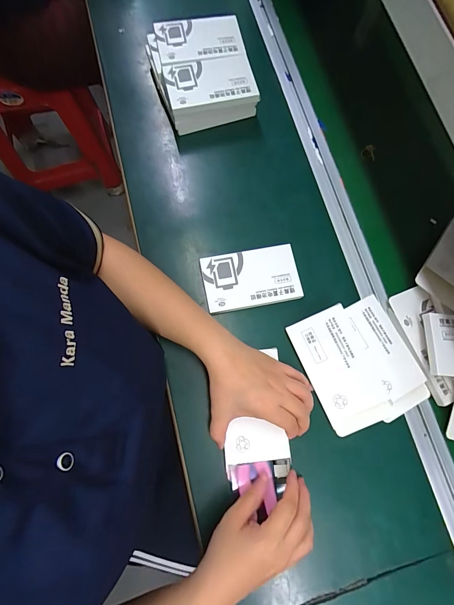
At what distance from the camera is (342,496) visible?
1.207 feet

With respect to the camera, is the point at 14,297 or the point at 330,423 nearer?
the point at 14,297

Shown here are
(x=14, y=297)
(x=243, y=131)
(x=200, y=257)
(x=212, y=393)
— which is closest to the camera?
(x=14, y=297)

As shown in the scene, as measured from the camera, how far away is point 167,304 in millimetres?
347

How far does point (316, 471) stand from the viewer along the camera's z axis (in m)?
0.372

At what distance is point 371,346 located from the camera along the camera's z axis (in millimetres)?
402

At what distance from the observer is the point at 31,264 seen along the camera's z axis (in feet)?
0.712

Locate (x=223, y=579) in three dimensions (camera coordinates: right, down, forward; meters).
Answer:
(-0.003, 0.275, 0.292)

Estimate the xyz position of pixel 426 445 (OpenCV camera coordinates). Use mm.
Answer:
(265, 190, 390)

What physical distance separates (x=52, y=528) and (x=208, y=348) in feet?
0.651

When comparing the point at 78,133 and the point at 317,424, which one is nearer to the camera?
the point at 317,424

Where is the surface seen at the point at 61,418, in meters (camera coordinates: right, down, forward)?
(-0.115, 0.081, 0.204)

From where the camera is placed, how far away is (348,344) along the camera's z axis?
0.389 m

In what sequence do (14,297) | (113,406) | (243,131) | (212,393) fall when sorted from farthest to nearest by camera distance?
(243,131) > (212,393) > (113,406) > (14,297)

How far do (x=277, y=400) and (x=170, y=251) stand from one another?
0.259 metres

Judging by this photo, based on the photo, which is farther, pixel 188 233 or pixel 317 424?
pixel 188 233

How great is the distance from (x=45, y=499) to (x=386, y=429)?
1.269 ft

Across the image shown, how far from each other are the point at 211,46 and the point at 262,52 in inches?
6.15

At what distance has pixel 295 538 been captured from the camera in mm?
316

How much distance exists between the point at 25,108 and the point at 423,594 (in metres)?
1.319

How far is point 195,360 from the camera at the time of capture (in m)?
0.361

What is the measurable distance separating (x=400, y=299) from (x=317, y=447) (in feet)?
0.771

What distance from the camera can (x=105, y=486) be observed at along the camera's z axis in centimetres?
23.1
